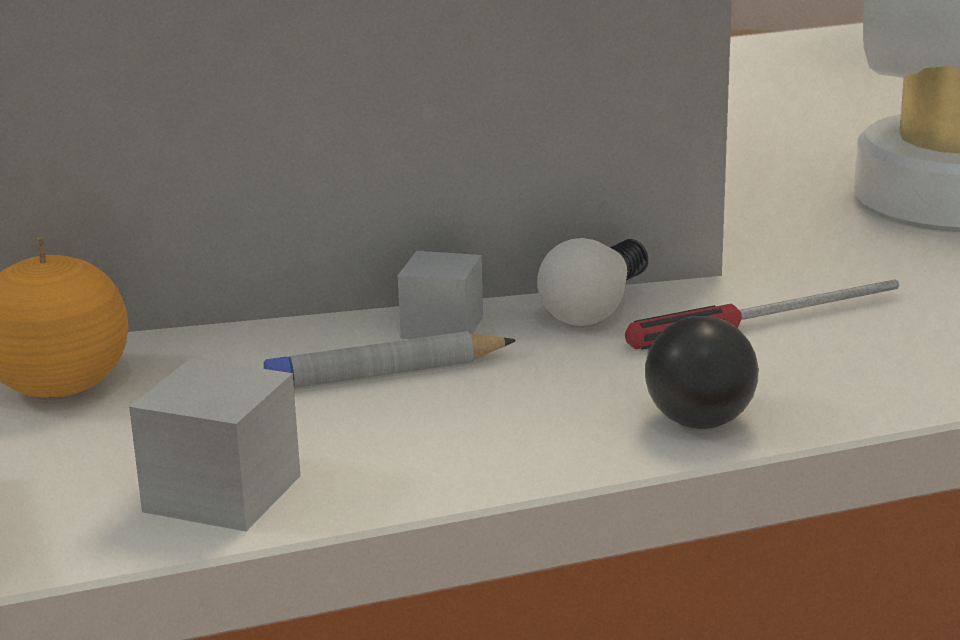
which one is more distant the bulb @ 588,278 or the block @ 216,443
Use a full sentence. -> Depth comparison of the bulb @ 588,278 and the block @ 216,443: the farther is the bulb.
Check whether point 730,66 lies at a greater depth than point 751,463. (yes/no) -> Yes
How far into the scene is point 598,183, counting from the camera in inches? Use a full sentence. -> From the viewpoint of this photo, point 598,183 is 29.3 inches away.
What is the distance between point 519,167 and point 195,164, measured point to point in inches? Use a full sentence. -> In the real scene, point 519,167 and point 195,164 are separated by 5.6 inches, point to point.
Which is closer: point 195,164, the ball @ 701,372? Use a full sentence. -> Comparing point 195,164 with the ball @ 701,372, the nearer to the camera is the ball @ 701,372.
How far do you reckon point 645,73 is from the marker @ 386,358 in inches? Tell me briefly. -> Straight-line distance, point 645,73 to the marker @ 386,358: 6.9 inches.
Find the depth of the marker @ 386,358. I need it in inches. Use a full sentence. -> From the viewpoint of this photo, the marker @ 386,358 is 26.6 inches away.
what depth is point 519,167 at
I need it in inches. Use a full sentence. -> Relative to the camera, point 519,167 sits at a depth of 28.9 inches.
